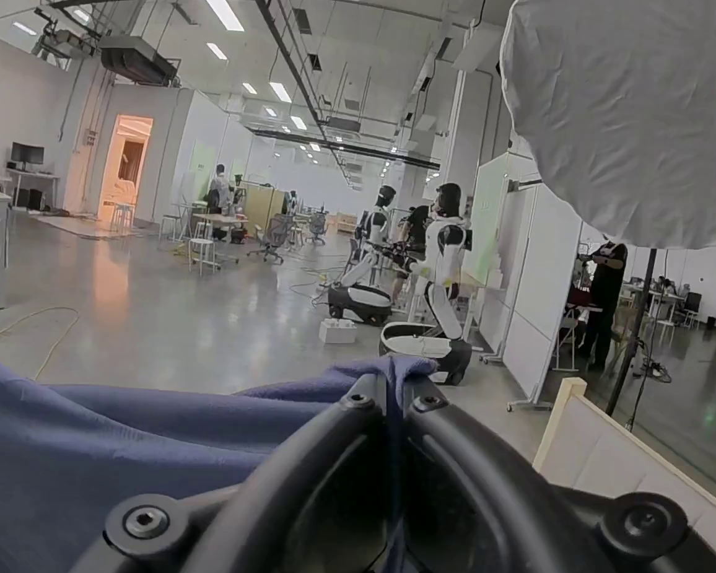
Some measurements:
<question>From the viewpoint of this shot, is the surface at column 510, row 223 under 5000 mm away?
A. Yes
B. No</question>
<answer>A</answer>
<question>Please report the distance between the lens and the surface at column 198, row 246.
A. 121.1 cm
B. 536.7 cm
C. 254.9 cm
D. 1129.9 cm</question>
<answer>B</answer>
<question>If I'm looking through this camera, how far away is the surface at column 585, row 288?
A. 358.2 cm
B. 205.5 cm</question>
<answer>A</answer>
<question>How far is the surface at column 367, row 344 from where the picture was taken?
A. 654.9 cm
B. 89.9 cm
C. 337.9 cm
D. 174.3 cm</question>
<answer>C</answer>
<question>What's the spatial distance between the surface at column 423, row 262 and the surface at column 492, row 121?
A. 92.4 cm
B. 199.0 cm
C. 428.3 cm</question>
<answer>C</answer>
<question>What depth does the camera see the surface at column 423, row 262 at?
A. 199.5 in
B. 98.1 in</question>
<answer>B</answer>
